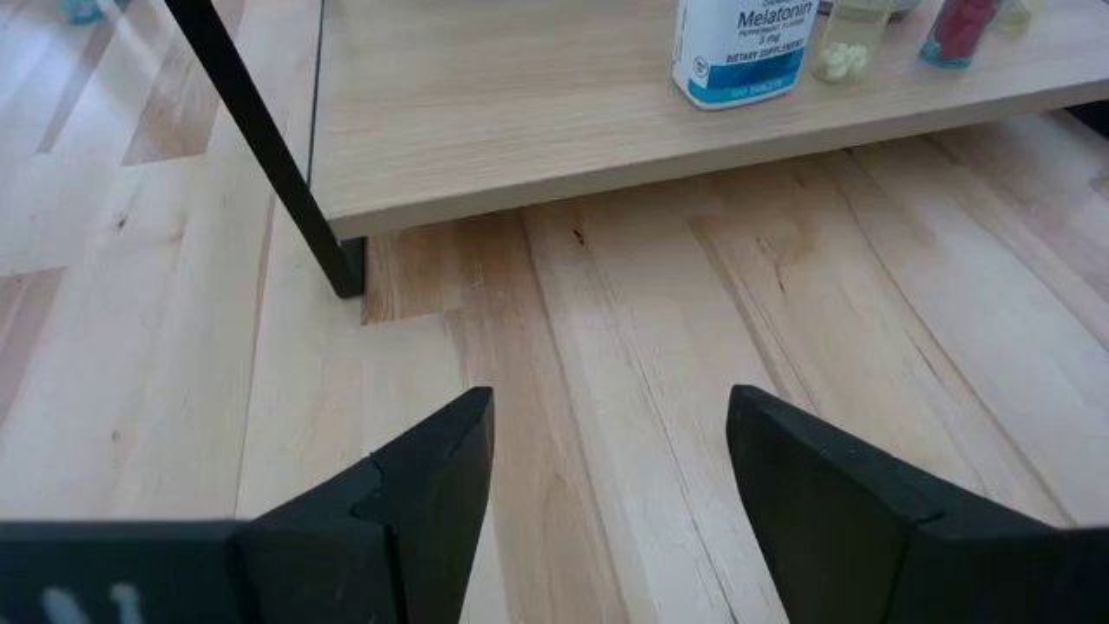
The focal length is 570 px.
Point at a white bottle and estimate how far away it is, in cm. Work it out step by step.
Pixel: (740, 37)
Opposite edges: (674, 54), (803, 54)
Size in the image = 803 - 674 = 129 px
Real size ≈ 5.2 cm
Depth = focal length * real size / size in the image = 570 * 5.2 / 129 = 23.0 cm
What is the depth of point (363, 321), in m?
0.243
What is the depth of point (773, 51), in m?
0.222
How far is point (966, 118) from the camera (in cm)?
25.2
